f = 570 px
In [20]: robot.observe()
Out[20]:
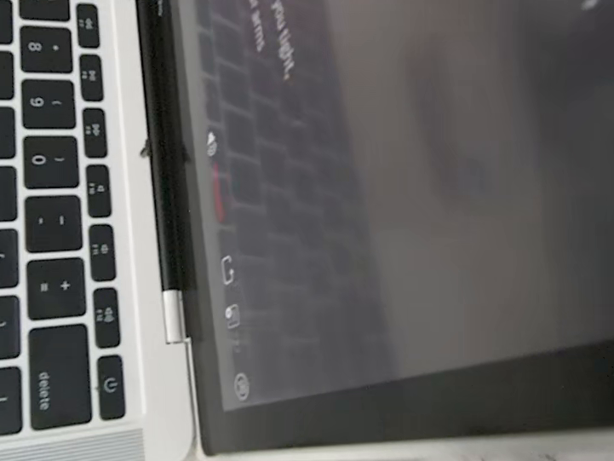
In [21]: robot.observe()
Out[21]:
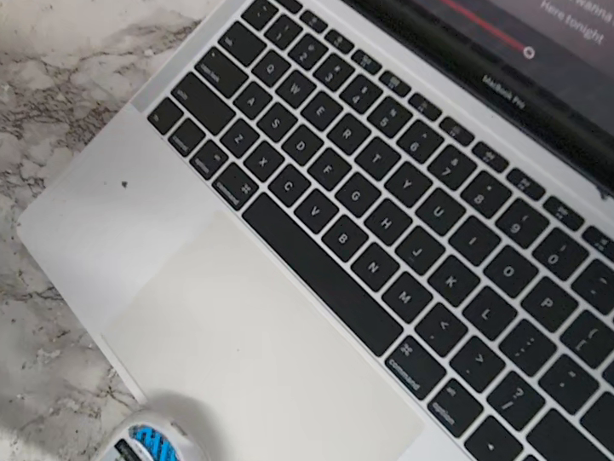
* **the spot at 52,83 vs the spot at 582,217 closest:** spot at 582,217
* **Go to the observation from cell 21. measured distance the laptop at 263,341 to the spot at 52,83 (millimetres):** 206
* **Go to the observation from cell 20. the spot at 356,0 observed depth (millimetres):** 120
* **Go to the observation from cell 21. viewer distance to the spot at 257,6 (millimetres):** 321
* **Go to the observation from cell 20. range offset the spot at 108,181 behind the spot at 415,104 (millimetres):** 74
